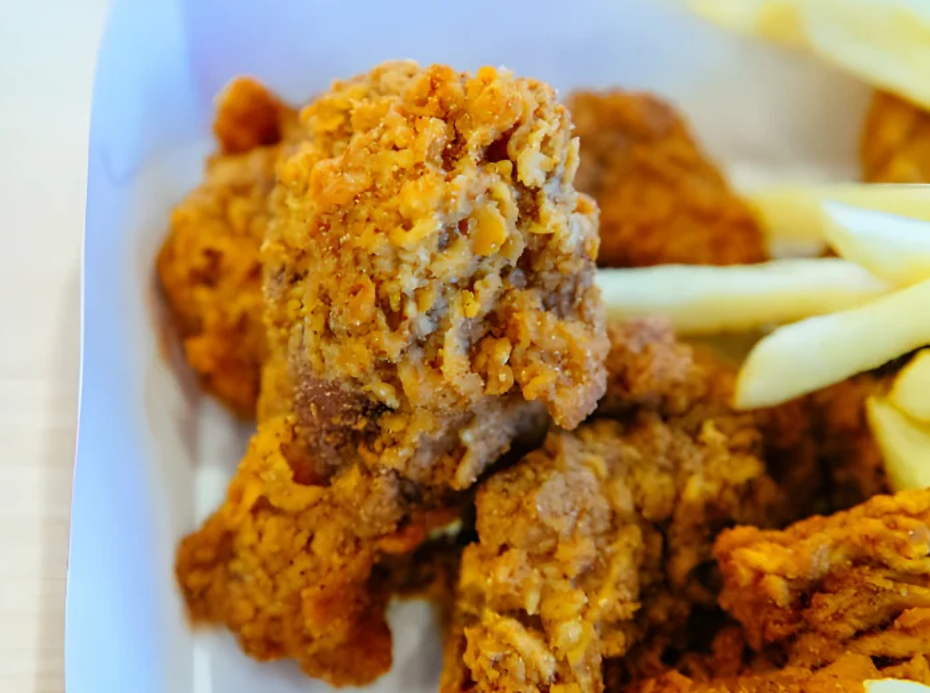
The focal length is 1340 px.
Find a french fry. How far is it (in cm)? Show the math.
Pixel: (738, 292)
Edge pixels: (605, 297), (887, 287)
Size in pixels = sqrt((887 - 605)^2 + (297 - 287)^2) = 282 px
True size ≈ 4.6 cm
Depth = focal length * true size / size in pixels = 1340 * 4.6 / 282 = 21.9 cm
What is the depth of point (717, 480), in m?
0.199
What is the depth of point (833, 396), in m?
0.216
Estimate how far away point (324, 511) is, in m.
0.194
